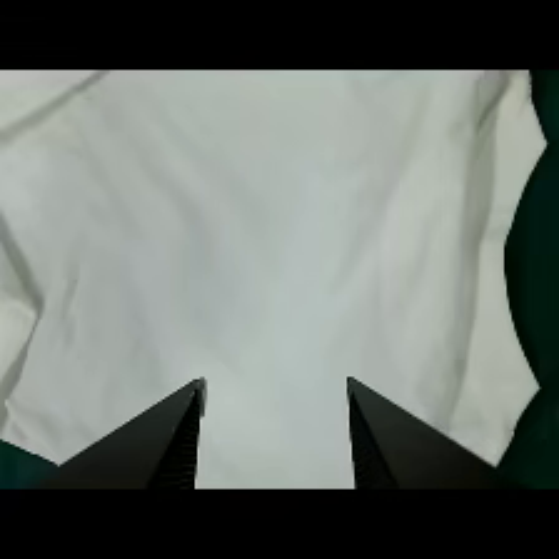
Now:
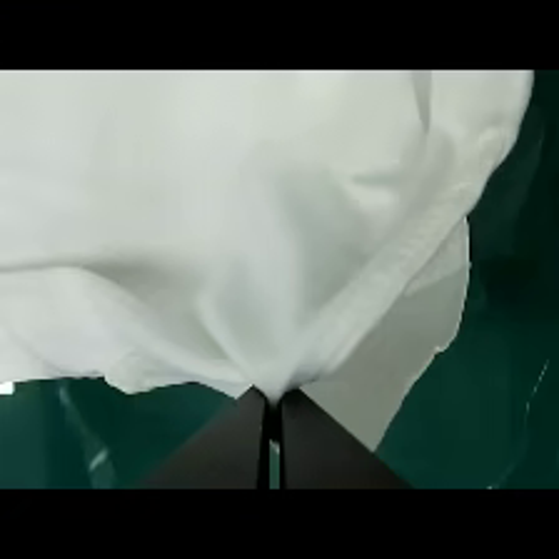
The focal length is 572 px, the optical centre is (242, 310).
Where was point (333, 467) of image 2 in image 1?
on the gripper
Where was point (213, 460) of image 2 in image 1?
on the gripper
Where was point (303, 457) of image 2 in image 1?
on the gripper
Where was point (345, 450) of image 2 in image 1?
on the gripper
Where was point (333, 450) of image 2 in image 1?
on the gripper
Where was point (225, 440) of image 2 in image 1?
on the gripper
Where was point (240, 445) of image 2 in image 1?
on the gripper
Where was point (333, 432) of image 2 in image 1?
on the gripper
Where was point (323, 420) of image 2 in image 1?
on the gripper
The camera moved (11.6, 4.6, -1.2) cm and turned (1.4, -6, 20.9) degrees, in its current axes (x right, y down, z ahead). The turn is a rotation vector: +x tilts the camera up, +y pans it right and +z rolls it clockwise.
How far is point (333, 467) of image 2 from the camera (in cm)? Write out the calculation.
In image 1: it moves with the camera, so can't triangulate
Depth ≈ 11.2 cm
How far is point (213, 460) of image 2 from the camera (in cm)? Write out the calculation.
In image 1: it moves with the camera, so can't triangulate
Depth ≈ 11.4 cm
